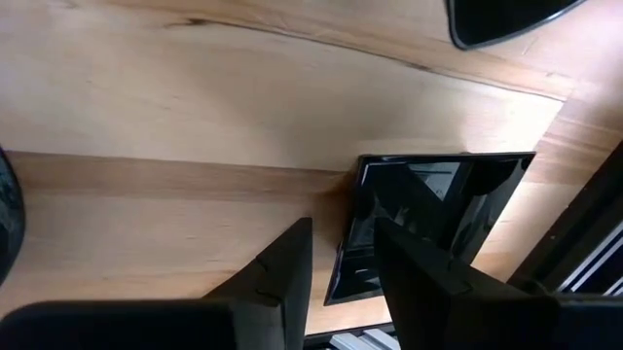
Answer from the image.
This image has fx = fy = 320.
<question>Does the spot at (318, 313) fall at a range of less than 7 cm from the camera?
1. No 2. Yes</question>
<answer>1.</answer>
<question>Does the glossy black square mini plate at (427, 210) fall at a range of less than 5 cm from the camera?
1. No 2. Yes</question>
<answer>1.</answer>
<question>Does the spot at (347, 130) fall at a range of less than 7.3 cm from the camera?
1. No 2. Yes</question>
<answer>1.</answer>
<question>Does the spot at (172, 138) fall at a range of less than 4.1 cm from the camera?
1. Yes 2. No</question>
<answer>2.</answer>
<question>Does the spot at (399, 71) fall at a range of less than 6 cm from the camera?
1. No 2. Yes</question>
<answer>1.</answer>
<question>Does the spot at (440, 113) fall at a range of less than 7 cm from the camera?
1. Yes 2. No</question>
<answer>2.</answer>
